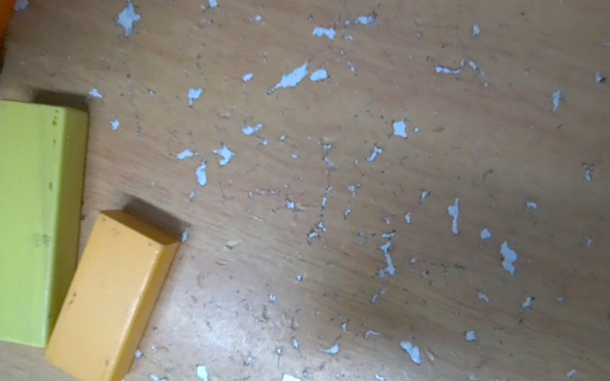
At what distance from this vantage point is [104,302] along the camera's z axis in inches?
5.93

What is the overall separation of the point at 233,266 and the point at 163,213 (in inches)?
1.40

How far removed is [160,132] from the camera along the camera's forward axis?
16.3 cm

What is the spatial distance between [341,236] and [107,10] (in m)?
0.13

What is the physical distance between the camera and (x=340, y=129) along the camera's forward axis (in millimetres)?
155

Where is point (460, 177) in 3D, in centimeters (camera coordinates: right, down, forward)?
(5.9, -0.4, 14.9)

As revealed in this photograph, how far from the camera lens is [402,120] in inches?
5.98

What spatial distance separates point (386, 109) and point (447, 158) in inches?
1.14

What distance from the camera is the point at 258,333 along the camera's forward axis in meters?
0.16

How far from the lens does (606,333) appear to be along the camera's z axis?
14.2 centimetres

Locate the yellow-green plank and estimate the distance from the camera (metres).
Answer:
(37, 224), 0.155 metres

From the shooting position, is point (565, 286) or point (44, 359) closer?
point (565, 286)

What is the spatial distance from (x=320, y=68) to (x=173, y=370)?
0.425 ft

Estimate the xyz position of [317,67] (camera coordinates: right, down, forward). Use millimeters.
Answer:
(5, -44, 156)

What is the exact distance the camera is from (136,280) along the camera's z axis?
0.489ft

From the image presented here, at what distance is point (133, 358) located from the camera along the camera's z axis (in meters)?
0.17

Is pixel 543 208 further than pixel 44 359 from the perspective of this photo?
No
